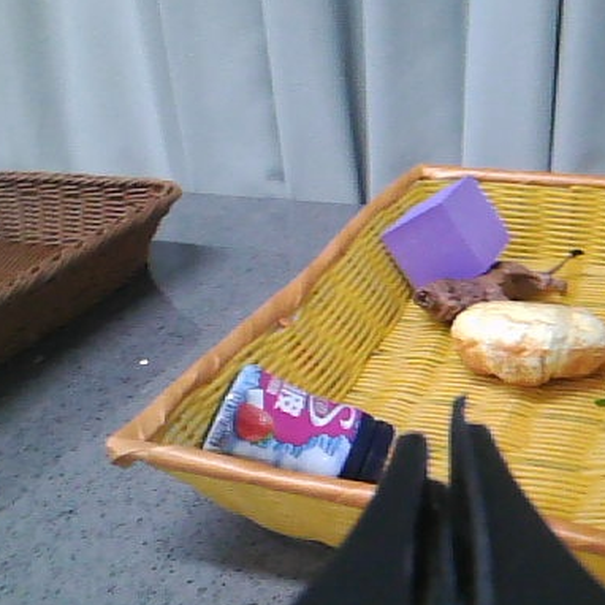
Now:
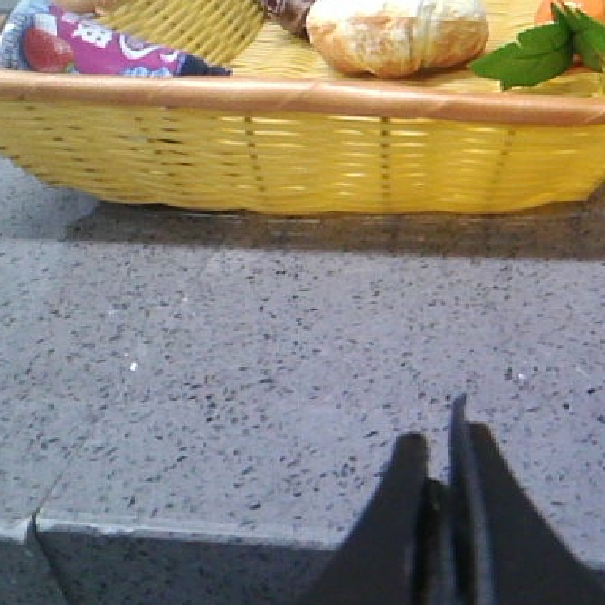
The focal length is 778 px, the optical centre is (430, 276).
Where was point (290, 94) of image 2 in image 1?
hidden
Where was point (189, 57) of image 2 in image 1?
[362, 419]
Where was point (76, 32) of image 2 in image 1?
[277, 403]
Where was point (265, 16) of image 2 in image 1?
[411, 296]
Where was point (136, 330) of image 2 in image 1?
out of view
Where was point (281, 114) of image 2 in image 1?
hidden
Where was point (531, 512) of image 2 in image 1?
on the gripper
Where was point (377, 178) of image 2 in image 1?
hidden
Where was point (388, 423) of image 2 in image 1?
out of view
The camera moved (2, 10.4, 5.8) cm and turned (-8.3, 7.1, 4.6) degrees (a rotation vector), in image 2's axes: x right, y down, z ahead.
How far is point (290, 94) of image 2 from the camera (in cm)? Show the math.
Match in image 1: hidden, so can't triangulate
Depth by eye ≈ 24.5 cm
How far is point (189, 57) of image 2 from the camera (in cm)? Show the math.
Match in image 1: (362, 419)
Lens distortion: small
With the camera's turn undone = (362, 419) rotated by (8.3, -7.1, -4.6) degrees = (272, 315)
Shift in y = 315 - 57 = 258 px
Pixels from centre = 315 - 276 = 39 px
Depth = (focal length × move down - pixels from centre × move ahead) / shift = (778 × 10.4 - 39 × 5.8) / 258 = (8091.2 - 226.2) / 258 = 7865 / 258 = 30.5 cm
